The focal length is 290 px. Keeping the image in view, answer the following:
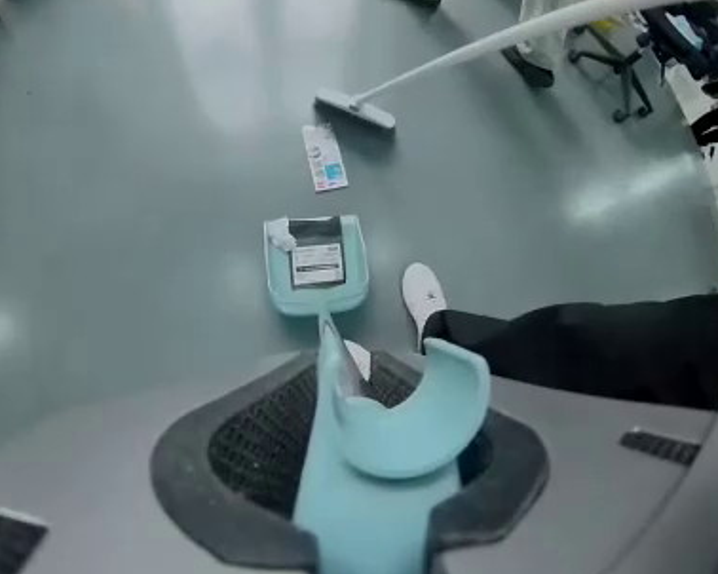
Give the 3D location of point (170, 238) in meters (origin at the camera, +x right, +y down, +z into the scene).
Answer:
(-0.522, -0.113, 0.697)

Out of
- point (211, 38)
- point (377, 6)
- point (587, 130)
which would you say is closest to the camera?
point (211, 38)

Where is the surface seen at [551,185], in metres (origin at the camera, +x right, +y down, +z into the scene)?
(0.762, -0.361, 0.957)

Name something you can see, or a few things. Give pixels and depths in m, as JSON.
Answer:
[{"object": "pan", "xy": [314, 261], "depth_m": 0.745}]

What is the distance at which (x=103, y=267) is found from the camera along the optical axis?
25.89 inches

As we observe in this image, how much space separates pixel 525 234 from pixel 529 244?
36 mm

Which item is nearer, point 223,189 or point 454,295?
point 223,189

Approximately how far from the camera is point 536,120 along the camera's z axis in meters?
0.96

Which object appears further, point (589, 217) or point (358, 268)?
point (589, 217)

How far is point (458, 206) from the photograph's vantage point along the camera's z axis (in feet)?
2.84

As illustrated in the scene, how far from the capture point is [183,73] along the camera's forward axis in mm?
686

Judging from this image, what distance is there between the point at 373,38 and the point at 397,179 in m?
0.60

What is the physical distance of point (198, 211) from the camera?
71.2 centimetres

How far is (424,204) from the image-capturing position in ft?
2.76

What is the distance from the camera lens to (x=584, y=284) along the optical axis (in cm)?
97.0

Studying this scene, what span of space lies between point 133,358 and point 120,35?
118.7cm

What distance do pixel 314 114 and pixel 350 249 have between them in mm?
449

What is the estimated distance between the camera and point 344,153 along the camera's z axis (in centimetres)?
79.3
